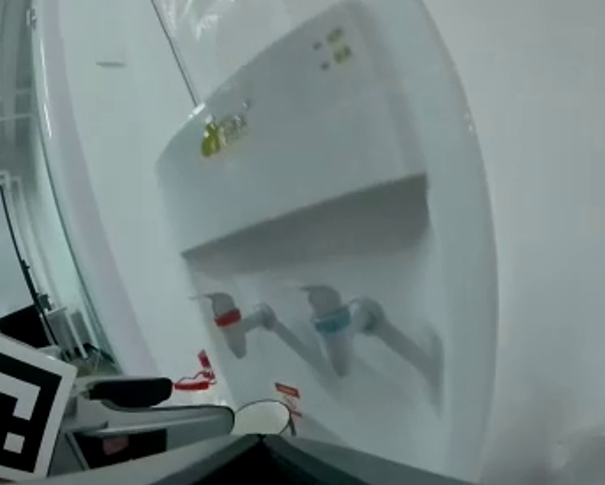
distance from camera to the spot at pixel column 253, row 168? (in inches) Roughly 7.0 inches.
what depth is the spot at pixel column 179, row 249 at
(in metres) Roughly 0.264 metres.
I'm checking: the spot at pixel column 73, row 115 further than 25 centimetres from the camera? Yes.
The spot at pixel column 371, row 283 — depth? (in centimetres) Roughly 18.1 centimetres.
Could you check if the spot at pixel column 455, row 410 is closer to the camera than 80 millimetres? No.
